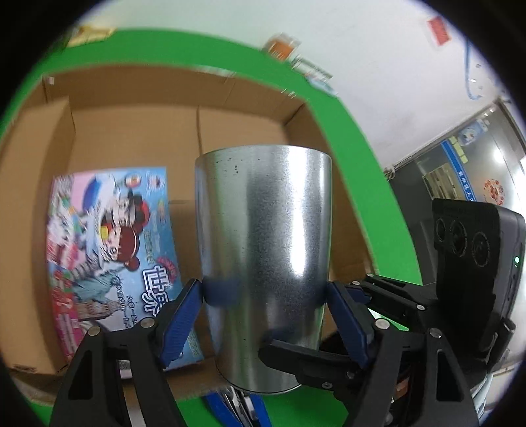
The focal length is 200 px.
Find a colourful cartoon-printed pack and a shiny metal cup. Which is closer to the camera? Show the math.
Colourful cartoon-printed pack: at (110, 254), depth ≈ 11.8 cm
Shiny metal cup: at (263, 200), depth ≈ 8.9 cm
Depths: 8.9 < 11.8
Answer: shiny metal cup
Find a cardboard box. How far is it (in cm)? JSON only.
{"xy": [168, 101], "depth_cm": 22.1}
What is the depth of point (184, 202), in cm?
20.1
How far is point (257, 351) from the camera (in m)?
0.097
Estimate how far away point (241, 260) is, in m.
0.094
